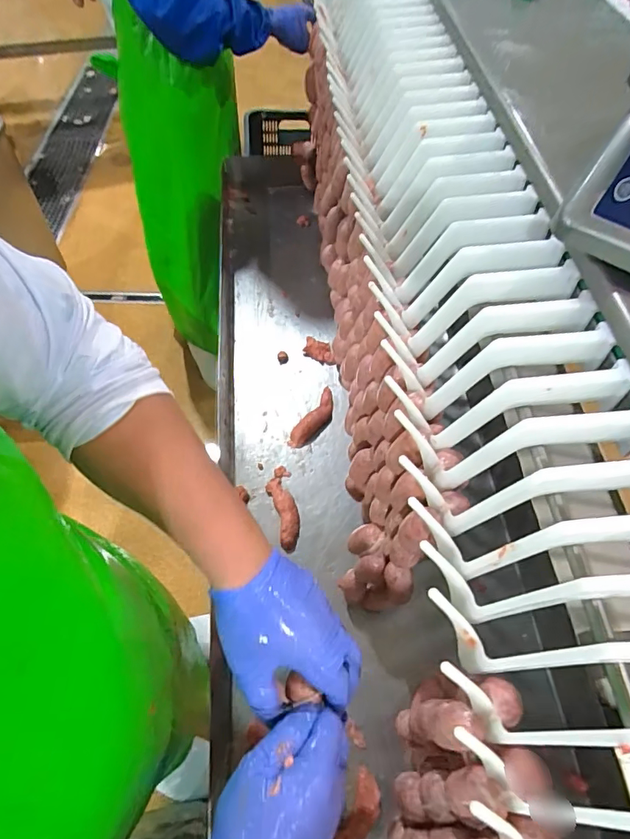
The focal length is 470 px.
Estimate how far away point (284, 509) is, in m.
0.686
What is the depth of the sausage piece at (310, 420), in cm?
77.8
